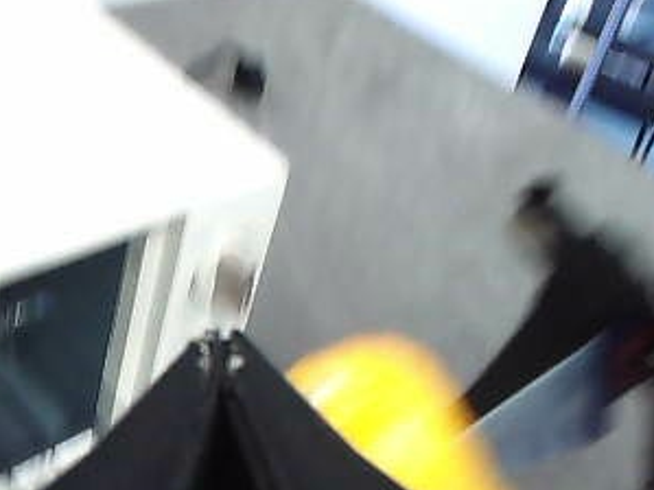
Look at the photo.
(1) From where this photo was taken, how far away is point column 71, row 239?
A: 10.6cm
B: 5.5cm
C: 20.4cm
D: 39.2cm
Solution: D
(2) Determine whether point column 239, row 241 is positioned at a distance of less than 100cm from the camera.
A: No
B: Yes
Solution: B
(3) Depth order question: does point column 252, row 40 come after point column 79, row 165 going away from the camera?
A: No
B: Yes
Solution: B
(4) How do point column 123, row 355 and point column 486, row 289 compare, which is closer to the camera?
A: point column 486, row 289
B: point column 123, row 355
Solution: B
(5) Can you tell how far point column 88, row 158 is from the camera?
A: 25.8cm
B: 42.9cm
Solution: B
